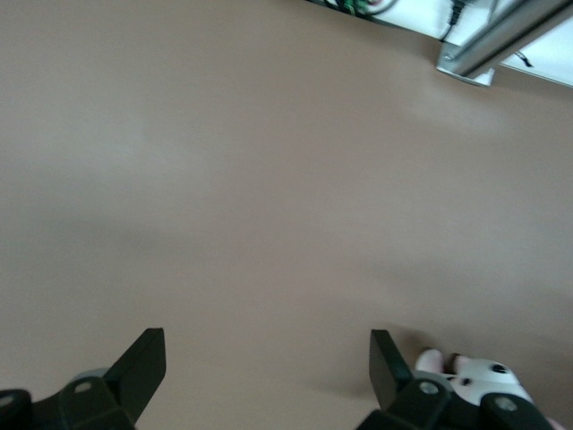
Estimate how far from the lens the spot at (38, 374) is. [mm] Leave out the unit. 500
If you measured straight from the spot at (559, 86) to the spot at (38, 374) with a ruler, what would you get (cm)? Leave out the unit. 87
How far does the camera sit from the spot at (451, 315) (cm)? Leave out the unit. 51
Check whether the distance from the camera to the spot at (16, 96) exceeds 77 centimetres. no
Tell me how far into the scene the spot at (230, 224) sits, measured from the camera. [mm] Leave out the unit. 499
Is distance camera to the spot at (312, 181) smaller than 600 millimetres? yes
